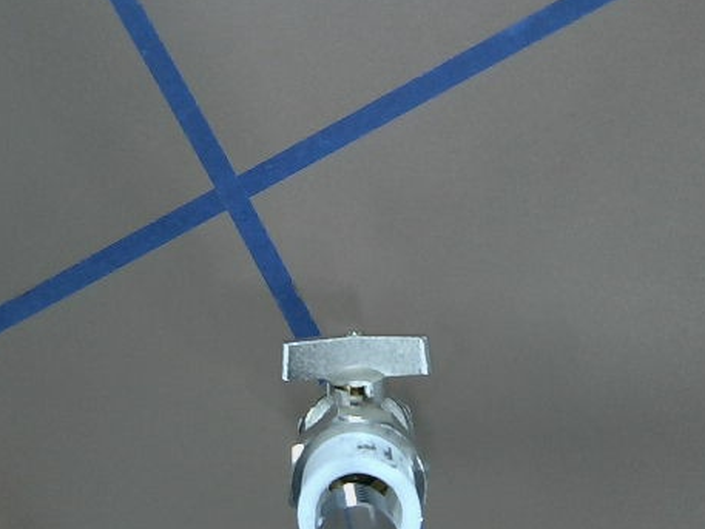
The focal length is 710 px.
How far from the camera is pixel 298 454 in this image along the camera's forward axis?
0.22m

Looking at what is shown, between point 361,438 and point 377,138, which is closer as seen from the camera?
point 361,438

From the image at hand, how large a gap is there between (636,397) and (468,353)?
0.07 metres

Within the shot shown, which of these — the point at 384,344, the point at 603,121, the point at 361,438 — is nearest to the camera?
the point at 361,438

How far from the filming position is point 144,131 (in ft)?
0.91

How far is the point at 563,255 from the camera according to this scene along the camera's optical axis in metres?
0.28

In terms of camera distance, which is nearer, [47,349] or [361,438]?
[361,438]

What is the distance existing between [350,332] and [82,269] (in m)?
0.11

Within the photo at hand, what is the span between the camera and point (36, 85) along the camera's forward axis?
276 millimetres

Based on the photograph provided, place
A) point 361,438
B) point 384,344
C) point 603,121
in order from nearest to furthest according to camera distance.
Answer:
point 361,438, point 384,344, point 603,121

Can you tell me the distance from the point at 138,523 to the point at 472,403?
0.479 feet

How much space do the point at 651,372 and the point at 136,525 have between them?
0.22m

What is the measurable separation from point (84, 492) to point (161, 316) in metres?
0.08

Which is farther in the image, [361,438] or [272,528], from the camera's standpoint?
[272,528]

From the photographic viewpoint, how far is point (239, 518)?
29.3cm

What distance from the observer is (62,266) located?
0.28m

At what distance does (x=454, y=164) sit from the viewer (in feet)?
0.91

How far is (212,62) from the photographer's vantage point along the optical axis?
0.900 feet

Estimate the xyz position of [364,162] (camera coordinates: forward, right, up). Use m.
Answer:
(0.278, 0.005, 0.040)

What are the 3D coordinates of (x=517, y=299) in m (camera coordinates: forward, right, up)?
(0.283, 0.064, -0.014)

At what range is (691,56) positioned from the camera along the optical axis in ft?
0.89

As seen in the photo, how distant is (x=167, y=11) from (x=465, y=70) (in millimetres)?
119

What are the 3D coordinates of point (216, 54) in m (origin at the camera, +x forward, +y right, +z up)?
(0.274, -0.053, 0.083)
